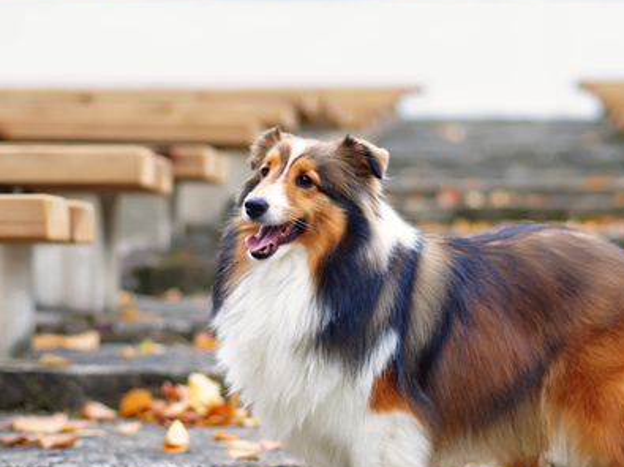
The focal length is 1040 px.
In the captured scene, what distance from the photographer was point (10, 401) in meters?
3.77

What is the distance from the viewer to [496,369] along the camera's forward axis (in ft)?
8.66

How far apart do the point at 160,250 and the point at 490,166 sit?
3161mm

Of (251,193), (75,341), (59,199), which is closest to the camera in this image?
(251,193)

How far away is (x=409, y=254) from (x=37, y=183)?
187 cm

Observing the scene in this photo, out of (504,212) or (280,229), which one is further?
(504,212)

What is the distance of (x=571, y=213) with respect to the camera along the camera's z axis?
6.13 meters

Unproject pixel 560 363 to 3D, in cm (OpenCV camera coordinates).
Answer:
(65, 34, 268)

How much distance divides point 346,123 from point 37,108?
213 cm

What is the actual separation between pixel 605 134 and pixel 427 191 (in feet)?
12.6

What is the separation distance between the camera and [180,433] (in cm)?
327

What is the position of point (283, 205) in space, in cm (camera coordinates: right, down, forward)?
(-7, -7, 252)

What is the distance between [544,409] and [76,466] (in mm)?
1329

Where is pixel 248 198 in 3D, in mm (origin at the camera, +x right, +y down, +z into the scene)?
(-149, -84, 2484)

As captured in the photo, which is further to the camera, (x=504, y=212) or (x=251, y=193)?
(x=504, y=212)

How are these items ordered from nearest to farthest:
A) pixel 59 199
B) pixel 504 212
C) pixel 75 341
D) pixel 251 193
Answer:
pixel 251 193 → pixel 59 199 → pixel 75 341 → pixel 504 212

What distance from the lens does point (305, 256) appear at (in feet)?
8.52

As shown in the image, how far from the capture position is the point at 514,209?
6.03m

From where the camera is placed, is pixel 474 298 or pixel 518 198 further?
pixel 518 198

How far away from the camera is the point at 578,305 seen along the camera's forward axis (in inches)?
106

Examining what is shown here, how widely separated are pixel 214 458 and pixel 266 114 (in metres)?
2.89

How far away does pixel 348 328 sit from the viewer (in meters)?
2.55

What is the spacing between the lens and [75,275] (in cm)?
477
